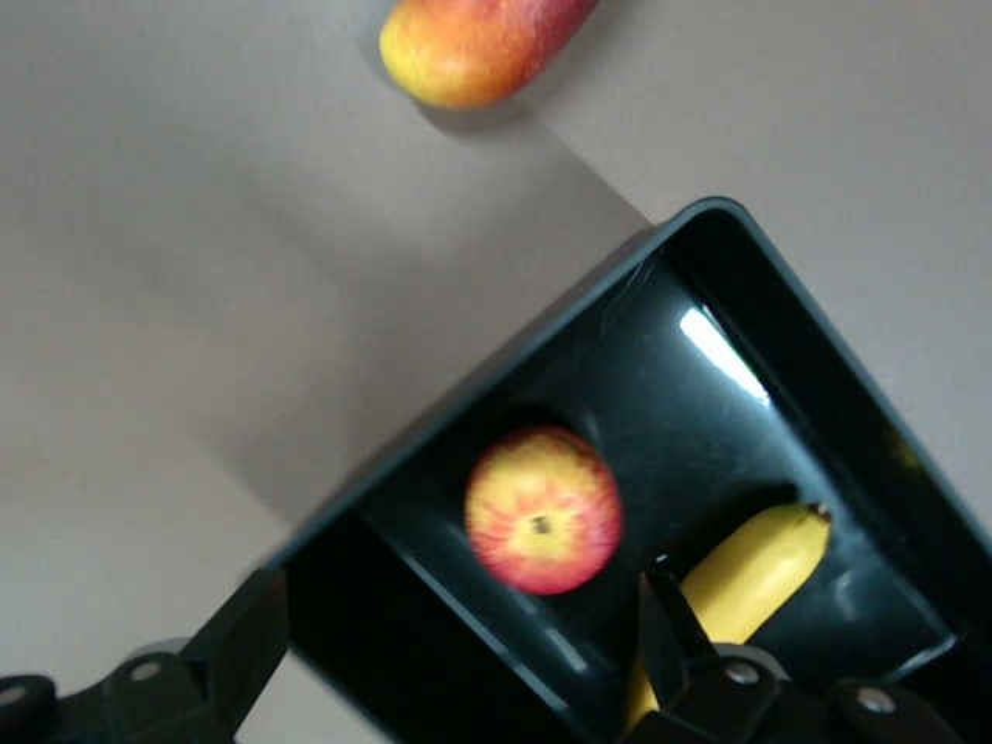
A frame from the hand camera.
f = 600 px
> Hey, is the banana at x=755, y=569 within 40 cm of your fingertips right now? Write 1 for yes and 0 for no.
1
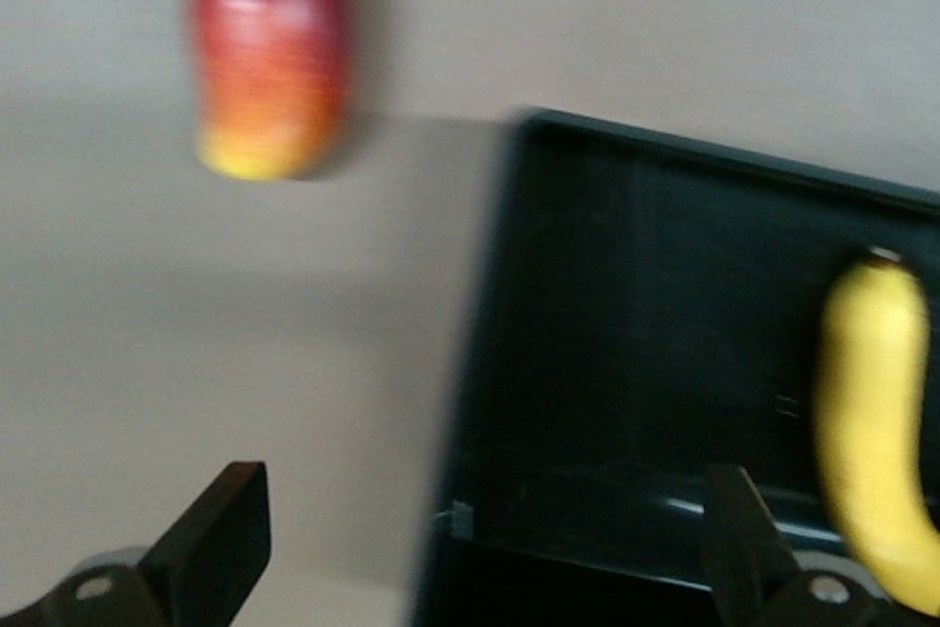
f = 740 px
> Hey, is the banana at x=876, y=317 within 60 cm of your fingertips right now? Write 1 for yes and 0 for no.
1
